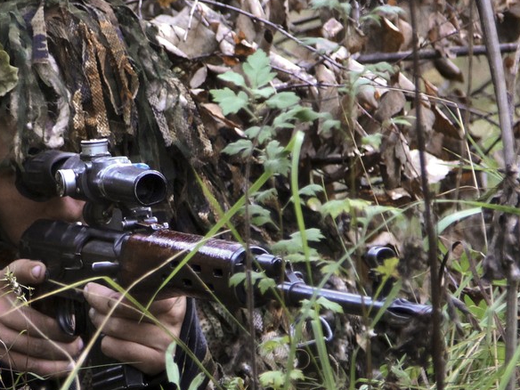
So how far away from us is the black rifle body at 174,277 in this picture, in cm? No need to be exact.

133

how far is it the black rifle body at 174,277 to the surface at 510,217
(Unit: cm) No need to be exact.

38

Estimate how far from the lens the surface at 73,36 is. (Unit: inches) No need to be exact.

64

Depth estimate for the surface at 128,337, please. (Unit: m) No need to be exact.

1.51

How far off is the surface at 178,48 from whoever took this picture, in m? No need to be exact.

1.90

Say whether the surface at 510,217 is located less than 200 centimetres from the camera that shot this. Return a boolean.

true

